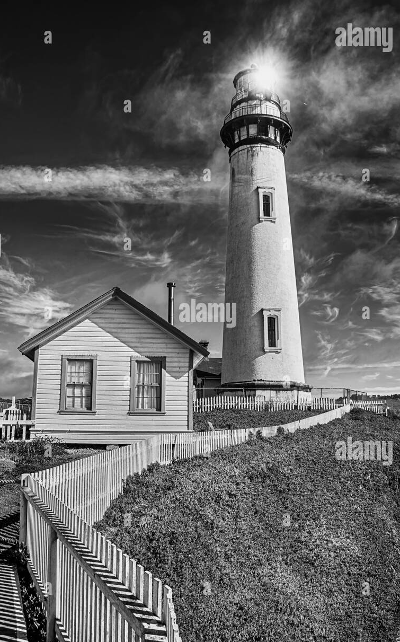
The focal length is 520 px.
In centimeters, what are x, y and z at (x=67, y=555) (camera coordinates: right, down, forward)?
(-145, 256, 558)

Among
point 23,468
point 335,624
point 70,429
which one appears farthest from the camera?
point 70,429

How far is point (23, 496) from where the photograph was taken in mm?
8653

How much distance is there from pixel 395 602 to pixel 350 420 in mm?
20658

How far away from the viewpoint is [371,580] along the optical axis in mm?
13009

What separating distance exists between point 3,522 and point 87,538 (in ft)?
18.6

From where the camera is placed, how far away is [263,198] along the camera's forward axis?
109 ft

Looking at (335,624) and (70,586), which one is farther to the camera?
(335,624)

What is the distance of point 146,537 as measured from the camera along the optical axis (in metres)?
10.3

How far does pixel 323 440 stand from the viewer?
22910 mm

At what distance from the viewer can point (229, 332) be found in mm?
33033

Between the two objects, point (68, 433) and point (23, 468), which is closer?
point (23, 468)

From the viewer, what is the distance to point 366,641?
10.6 metres

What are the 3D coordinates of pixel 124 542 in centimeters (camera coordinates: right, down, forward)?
(-147, 432, 996)

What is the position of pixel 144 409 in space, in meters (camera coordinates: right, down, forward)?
(-1.95, 3.08, 18.00)

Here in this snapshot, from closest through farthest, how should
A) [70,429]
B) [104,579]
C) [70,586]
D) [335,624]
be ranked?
[104,579] < [70,586] < [335,624] < [70,429]

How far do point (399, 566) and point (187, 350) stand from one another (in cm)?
945

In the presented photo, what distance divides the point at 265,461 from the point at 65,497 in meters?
8.98

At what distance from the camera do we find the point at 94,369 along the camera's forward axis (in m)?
17.9

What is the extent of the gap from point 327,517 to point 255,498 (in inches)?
103

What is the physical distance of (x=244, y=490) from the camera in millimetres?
14447

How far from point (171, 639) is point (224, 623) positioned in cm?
528

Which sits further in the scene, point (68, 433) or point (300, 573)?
point (68, 433)
